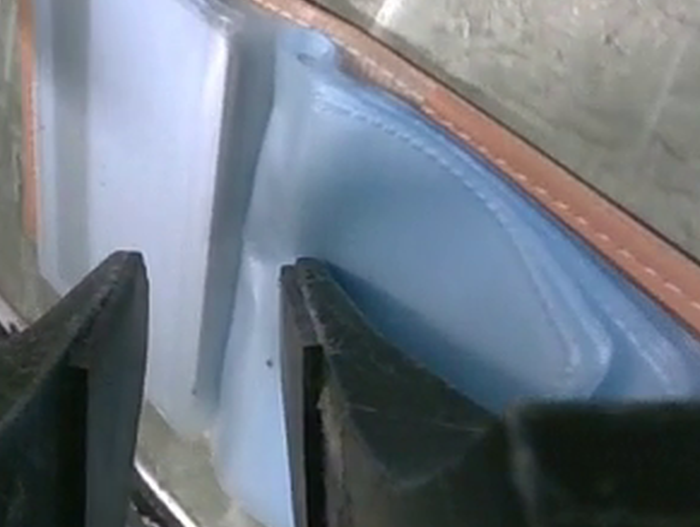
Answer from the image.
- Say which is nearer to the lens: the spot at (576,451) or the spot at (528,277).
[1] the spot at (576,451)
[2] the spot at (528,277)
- [1] the spot at (576,451)
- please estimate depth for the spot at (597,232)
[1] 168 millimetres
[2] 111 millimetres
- [2] 111 millimetres
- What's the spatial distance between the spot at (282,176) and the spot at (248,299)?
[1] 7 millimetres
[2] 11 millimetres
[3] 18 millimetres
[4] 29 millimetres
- [4] 29 millimetres
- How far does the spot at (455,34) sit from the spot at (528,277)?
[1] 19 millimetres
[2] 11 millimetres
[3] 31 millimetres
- [3] 31 millimetres
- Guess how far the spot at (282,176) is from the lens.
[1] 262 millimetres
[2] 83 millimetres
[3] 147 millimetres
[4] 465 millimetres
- [3] 147 millimetres
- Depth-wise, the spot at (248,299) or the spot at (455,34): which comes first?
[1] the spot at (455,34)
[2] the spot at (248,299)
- [1] the spot at (455,34)
